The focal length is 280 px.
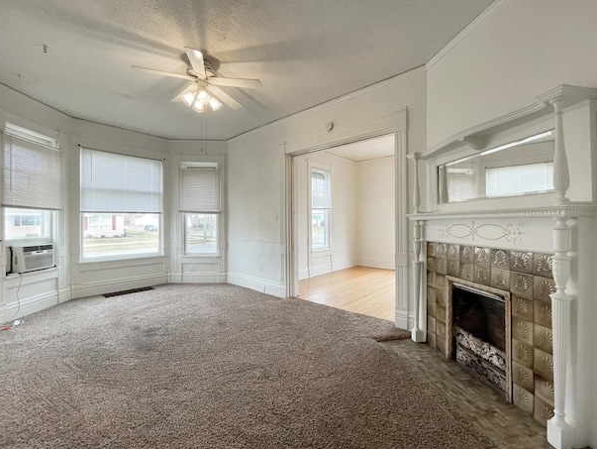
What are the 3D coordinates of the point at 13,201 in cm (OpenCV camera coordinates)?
(-363, -29, 348)

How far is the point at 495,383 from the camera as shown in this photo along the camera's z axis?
6.88 feet

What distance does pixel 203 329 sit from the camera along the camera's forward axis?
10.5 ft

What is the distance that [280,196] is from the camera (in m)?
4.58

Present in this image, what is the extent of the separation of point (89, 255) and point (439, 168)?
17.8ft

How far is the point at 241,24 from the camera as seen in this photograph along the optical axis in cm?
228

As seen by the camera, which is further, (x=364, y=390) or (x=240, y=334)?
(x=240, y=334)

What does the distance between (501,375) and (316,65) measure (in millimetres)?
3193

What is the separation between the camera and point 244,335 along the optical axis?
303 cm

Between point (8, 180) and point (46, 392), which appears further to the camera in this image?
point (8, 180)

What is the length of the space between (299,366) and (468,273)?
64.3 inches

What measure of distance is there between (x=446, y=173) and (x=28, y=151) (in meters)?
5.20

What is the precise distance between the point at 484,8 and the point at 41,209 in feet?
18.3

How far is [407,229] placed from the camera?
3.10 metres

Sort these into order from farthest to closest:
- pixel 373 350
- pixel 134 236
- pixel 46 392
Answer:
pixel 134 236 → pixel 373 350 → pixel 46 392

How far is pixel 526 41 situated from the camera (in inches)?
74.3

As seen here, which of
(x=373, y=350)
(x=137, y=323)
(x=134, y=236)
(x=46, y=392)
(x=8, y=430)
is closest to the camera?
(x=8, y=430)

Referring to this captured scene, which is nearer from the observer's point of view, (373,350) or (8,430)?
(8,430)

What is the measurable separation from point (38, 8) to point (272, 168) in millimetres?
3135

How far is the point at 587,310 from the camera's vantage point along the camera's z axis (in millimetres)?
1538

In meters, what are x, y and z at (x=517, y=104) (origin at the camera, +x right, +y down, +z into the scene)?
(1.55, -0.85, 1.97)

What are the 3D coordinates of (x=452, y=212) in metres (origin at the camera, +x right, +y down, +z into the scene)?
(1.29, -0.10, 2.33)

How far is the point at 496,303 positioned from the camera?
223cm
